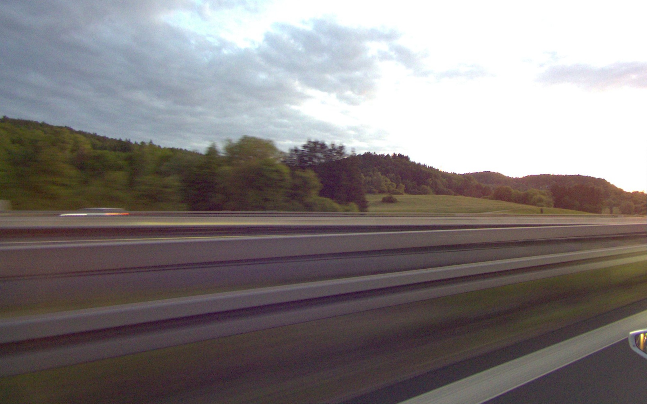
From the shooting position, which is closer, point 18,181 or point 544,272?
point 544,272

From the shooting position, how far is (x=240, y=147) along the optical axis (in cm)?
7554

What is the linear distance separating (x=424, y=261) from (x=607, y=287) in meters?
4.09

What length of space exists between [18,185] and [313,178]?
1633 inches

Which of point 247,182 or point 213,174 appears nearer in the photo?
point 247,182

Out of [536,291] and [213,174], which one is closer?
[536,291]

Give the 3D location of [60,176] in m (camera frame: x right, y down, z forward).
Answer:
(-34.60, -3.46, 43.27)

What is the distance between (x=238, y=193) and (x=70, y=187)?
74.7 ft

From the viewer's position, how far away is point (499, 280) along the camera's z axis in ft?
14.3

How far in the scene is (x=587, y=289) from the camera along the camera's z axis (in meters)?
6.56

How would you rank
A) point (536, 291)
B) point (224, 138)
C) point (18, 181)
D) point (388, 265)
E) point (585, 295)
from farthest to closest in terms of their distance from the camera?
point (224, 138), point (18, 181), point (388, 265), point (536, 291), point (585, 295)

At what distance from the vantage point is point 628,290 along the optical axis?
6159 mm

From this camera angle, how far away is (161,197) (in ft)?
159

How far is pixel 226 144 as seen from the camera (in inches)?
2995

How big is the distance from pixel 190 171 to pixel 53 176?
93.8 ft

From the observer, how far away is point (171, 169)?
6974cm

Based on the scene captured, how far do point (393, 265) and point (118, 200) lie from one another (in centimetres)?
4784

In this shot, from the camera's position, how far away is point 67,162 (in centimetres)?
4518

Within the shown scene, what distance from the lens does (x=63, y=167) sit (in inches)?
1710

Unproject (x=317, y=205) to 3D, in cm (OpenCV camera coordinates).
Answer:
(-158, 22, 6047)

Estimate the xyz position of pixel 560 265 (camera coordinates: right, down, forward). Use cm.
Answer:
(371, 92, 526)

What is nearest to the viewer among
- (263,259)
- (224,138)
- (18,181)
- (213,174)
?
(263,259)

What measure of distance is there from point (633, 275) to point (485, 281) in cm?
626
